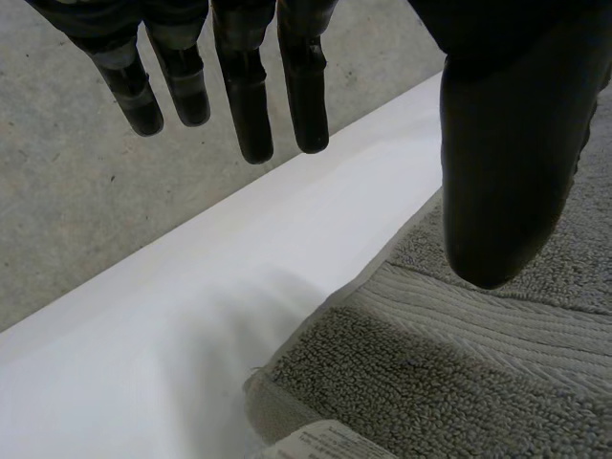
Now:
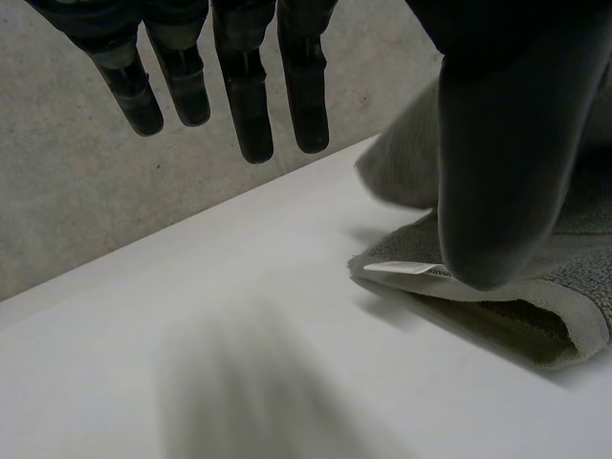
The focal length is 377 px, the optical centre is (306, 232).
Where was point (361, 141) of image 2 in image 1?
[352, 123]
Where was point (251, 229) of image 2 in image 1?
[244, 237]
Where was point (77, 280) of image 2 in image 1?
[21, 338]
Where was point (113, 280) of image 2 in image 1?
[67, 332]
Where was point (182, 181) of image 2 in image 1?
[146, 193]
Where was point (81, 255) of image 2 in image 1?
[26, 304]
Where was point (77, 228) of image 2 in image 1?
[15, 269]
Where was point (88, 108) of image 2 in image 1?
[7, 111]
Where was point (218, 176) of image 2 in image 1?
[191, 182]
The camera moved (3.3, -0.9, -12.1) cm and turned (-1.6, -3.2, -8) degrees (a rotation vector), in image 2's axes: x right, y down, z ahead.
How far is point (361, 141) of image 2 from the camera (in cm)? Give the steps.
Same point in image 1: (352, 123)
Lens distortion: small
With the camera's turn undone = (352, 123) rotated by (1.6, 3.2, 8) degrees = (390, 120)
Shift in x = 390 - 361 = 29 px
Pixels from centre = 390 - 306 = 84 px
Depth = (focal length · move right - pixels from centre · move ahead) / shift = (377 · 3.3 - 84 · (-12.1)) / 29 = (1244.1 - (-1016.4)) / 29 = 2260.5 / 29 = 77.9 cm
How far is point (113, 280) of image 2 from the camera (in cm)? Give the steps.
Same point in image 1: (67, 332)
Lens distortion: small
With the camera's turn undone = (67, 332) rotated by (1.6, 3.2, 8) degrees = (86, 286)
Shift in x = 86 - 113 = -27 px
Pixels from centre = 86 - 306 = -220 px
Depth = (focal length · move right - pixels from centre · move ahead) / shift = (377 · 3.3 - (-220) · (-12.1)) / (-27) = (1244.1 - 2662) / (-27) = -1417.9 / (-27) = 52.5 cm
